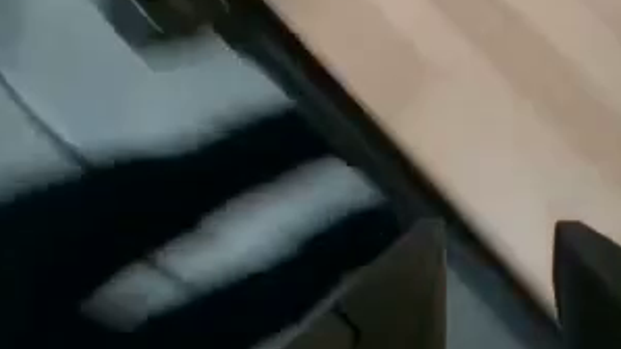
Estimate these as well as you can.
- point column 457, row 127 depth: 0.303m
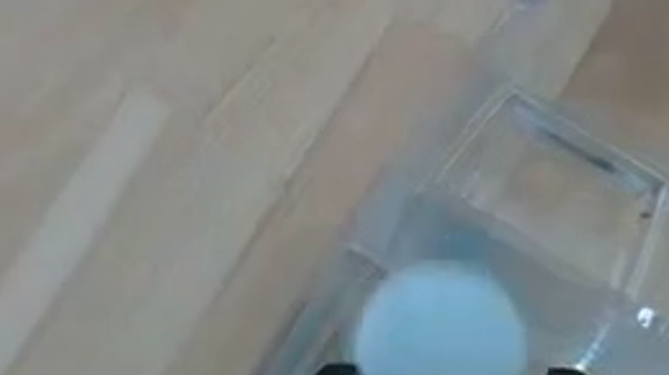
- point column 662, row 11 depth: 0.219m
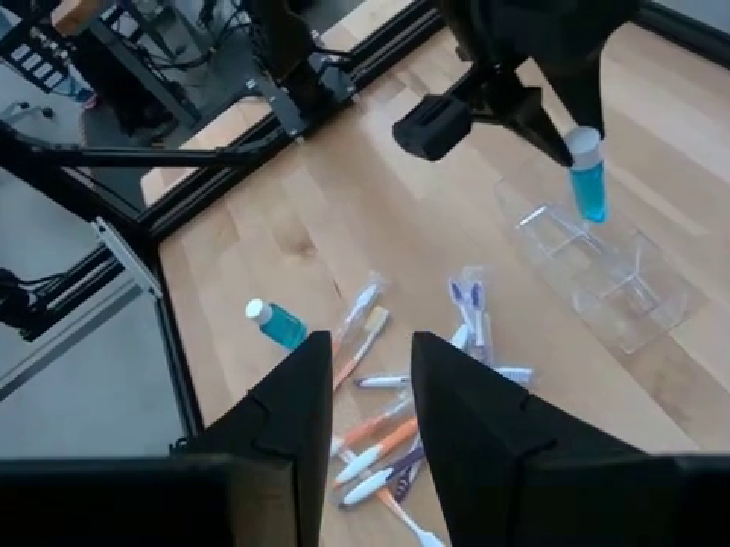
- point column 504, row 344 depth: 0.504m
